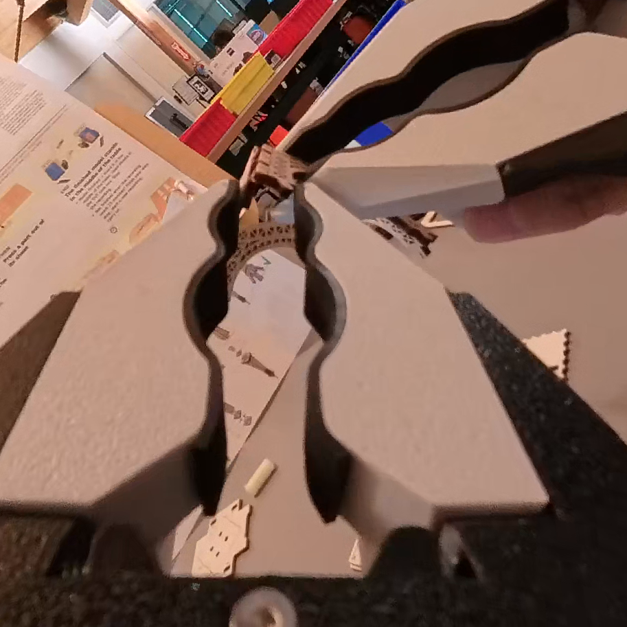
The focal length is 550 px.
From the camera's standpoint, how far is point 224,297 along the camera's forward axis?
0.106 meters

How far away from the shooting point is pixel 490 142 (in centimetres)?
13.1

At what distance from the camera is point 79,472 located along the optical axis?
6.8 centimetres

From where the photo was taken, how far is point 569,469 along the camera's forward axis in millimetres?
74

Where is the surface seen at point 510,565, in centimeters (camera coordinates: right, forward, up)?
(2.0, 6.4, -2.6)

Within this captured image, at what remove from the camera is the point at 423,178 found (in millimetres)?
138

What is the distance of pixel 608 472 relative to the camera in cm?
7.4

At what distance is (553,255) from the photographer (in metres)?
0.338

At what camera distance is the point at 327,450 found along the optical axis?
0.075m

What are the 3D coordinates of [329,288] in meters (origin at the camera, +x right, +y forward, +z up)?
(0.003, 0.100, 0.005)

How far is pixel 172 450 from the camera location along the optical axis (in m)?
0.070

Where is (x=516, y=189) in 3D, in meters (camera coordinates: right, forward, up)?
(0.048, 0.134, 0.031)
